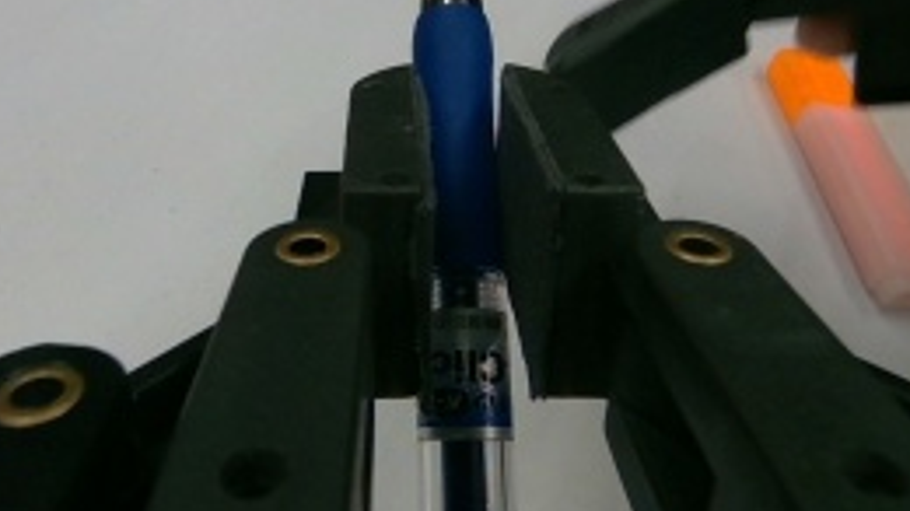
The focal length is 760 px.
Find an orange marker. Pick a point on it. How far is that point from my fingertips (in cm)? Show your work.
Where the fingertips would meet: pixel (473, 182), depth ~ 11.2 cm
Orange marker: pixel (897, 250), depth ~ 23.7 cm
Forward = object depth - fingertip depth = 23.7 - 11.2 = 12.5 cm
Right of the fingertips ~ 14.5 cm
Down from the fingertips ~ 2.4 cm
Distance = sqrt(forward**2 + right**2 + down**2) = sqrt(12.5**2 + 14.5**2 + 2.4**2) = 19.3 cm
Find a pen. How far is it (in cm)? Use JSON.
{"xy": [463, 418], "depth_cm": 8.2}
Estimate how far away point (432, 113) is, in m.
0.095
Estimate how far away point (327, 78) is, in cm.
29.1
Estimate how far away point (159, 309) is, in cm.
21.6
